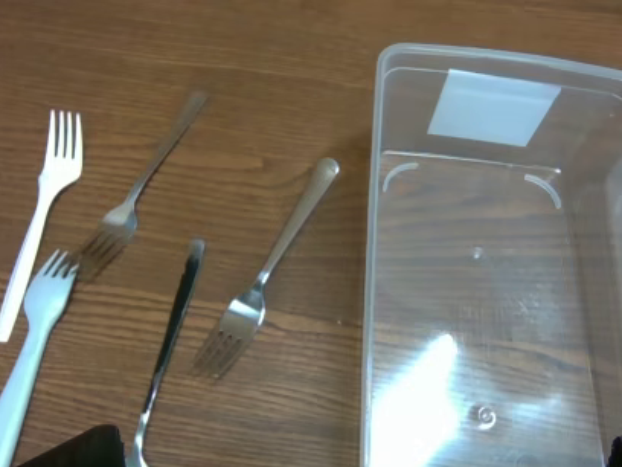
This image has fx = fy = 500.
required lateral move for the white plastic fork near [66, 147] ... left
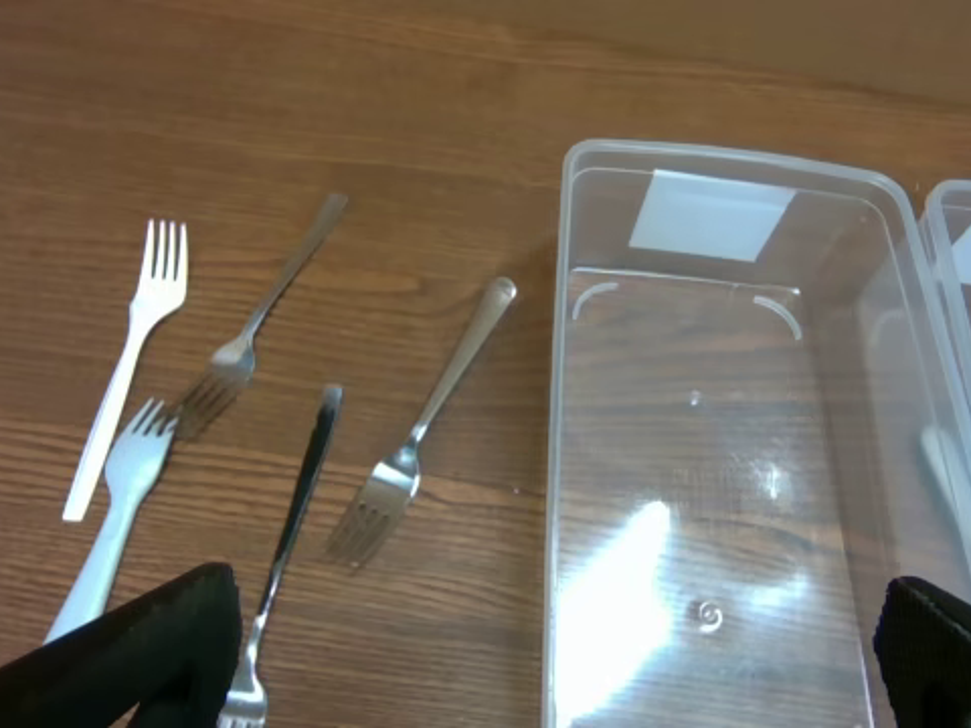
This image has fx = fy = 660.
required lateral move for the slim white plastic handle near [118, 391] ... left
